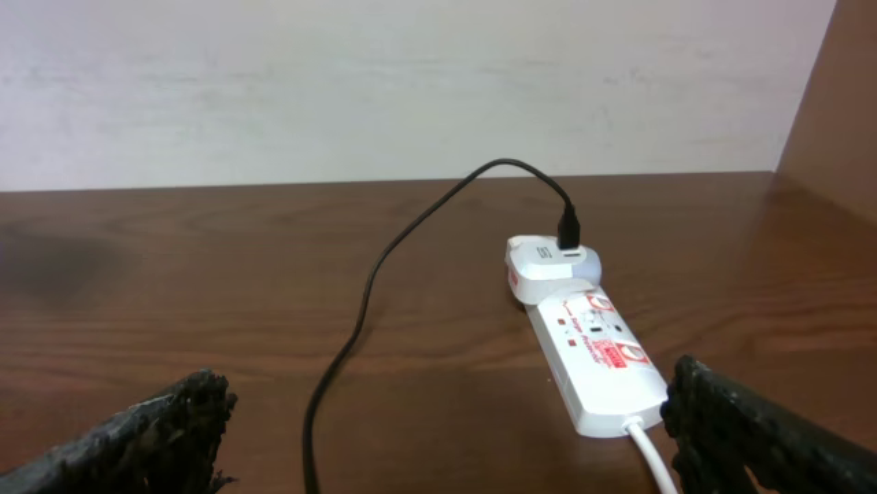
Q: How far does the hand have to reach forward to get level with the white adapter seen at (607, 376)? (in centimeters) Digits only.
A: 15.2
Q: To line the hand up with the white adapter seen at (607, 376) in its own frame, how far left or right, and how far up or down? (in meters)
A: right by 0.110, down by 0.123
